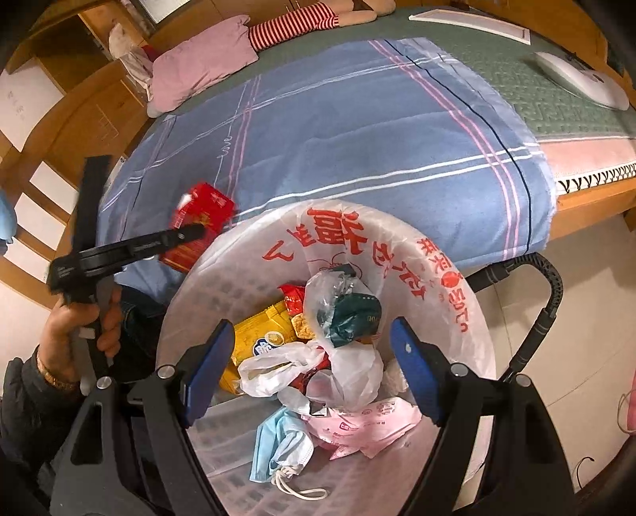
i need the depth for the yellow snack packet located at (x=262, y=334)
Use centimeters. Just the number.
23.0
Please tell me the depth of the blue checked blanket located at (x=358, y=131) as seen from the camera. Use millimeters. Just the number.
287
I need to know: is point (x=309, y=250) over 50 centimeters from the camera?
no
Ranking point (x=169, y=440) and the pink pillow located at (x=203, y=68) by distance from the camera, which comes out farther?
pink pillow located at (x=203, y=68)
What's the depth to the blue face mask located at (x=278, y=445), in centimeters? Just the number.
18.4
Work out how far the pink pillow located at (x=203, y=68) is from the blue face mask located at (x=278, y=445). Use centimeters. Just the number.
114.7
